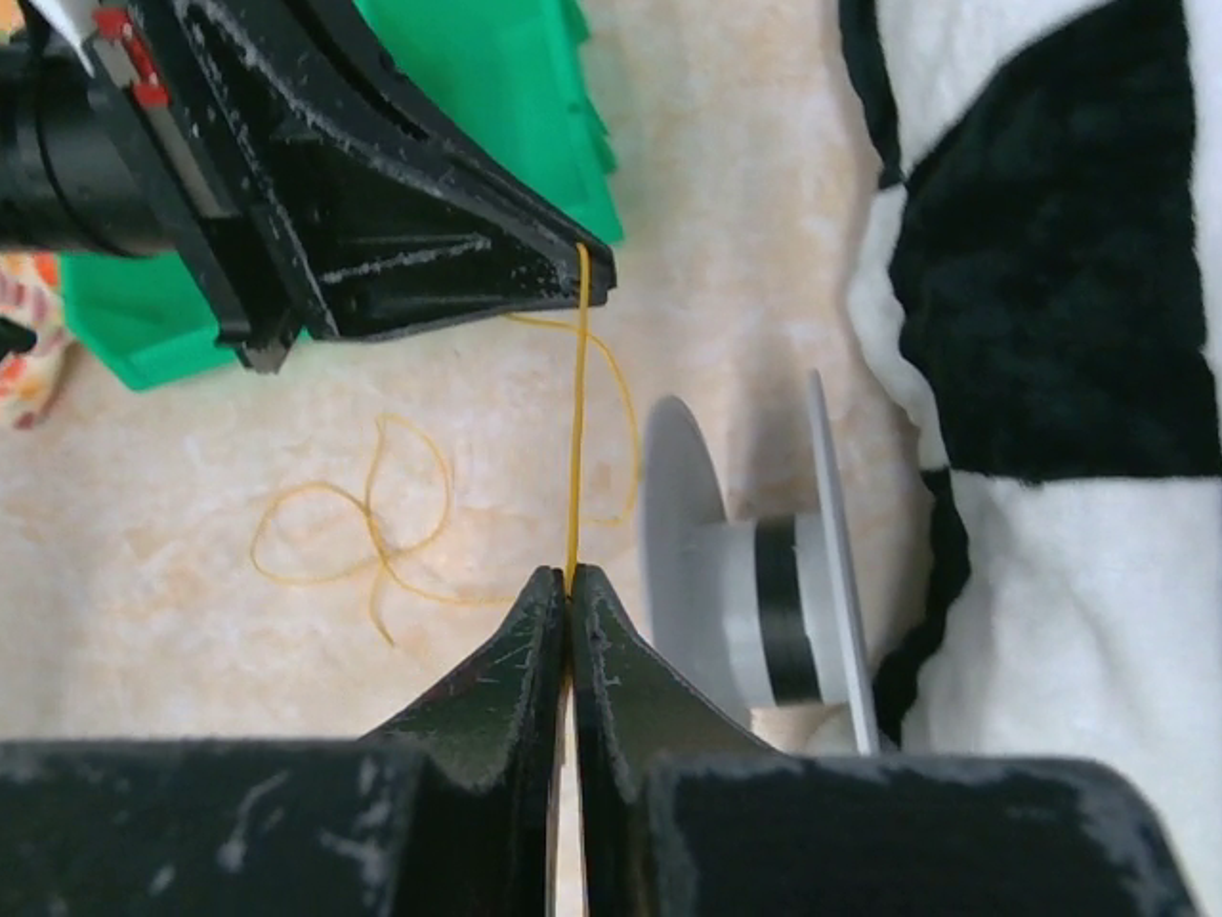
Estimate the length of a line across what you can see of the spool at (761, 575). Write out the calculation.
Real span ≈ 7.3 cm
Opposite edges: (648, 592), (850, 562)
Apparent span = √((850 − 648)² + (592 − 562)²) = 204 px
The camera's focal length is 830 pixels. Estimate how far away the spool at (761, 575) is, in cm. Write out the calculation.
Depth = focal length × real span ÷ apparent span = 830 × 7.3 ÷ 204 = 29.7 cm
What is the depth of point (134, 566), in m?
0.600
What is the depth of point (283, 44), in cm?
18.4
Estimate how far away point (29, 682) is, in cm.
62.4
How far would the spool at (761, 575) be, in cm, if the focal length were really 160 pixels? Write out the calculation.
Depth = focal length × real span ÷ apparent span = 160 × 7.3 ÷ 204 = 5.7 cm
